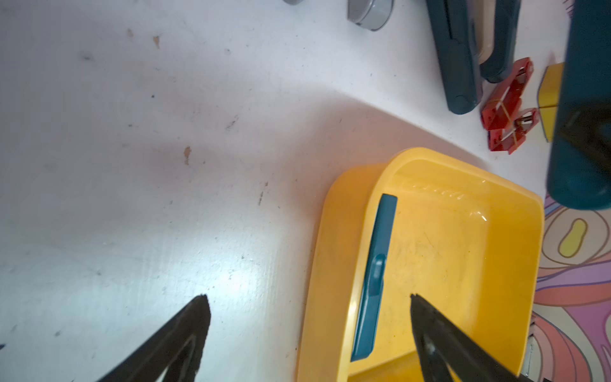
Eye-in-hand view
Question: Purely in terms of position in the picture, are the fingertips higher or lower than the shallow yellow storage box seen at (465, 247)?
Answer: Lower.

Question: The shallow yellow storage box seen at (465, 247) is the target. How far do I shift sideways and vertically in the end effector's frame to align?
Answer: 24.2 centimeters to the right / 13.4 centimeters down.

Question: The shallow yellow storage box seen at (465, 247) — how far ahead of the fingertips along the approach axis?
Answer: 18.8 centimeters.

